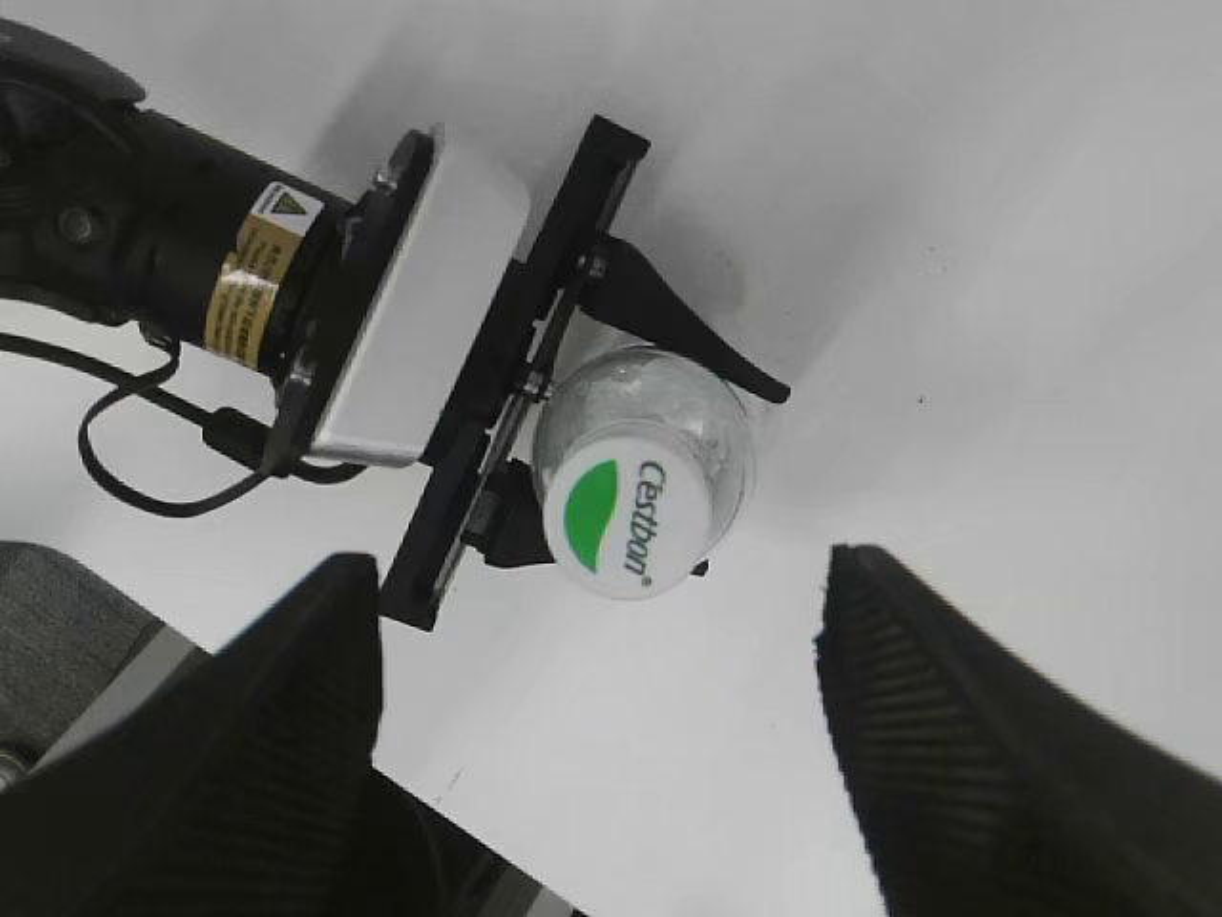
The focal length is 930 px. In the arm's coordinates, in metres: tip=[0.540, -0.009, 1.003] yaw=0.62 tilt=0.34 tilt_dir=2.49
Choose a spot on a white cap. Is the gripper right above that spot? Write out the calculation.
White cap: pixel (625, 505)
Spot straight below the gripper: (631, 535)
Error right in the picture ≈ -0.001 m
Error up in the picture ≈ 0.006 m
Picture right, in the arm's axes = (cos(yaw), sin(yaw)) = (cos(0.62), sin(0.62)) = (0.814, 0.581)
Picture up, in the arm's axes = (-sin(yaw), cos(yaw)) = (-0.581, 0.814)
Move = error right × picture right + error up × picture up = -0.001 × (0.814, 0.581) + 0.006 × (-0.581, 0.814) = (-0.004, 0.004) m
New position = tip + move = (0.540, -0.009) + (-0.004, 0.004) = (0.536, -0.005) m
Length of the move = √((-0.004)² + 0.004²) = 0.006 m
Lined up (within 0.02 m)? 0.006 < 0.02, so yes
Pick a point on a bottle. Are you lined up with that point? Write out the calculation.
Bottle: pixel (642, 438)
Spot straight below the gripper: (631, 535)
Error right in the picture ≈ 0.002 m
Error up in the picture ≈ 0.017 m
Picture right, in the arm's axes = (cos(yaw), sin(yaw)) = (cos(0.62), sin(0.62)) = (0.814, 0.581)
Picture up, in the arm's axes = (-sin(yaw), cos(yaw)) = (-0.581, 0.814)
Move = error right × picture right + error up × picture up = 0.002 × (0.814, 0.581) + 0.017 × (-0.581, 0.814) = (-0.008, 0.015) m
New position = tip + move = (0.540, -0.009) + (-0.008, 0.015) = (0.532, 0.006) m
Length of the move = √((-0.008)² + 0.015²) = 0.017 m
Lined up (within 0.02 m)? 0.017 < 0.02, so yes
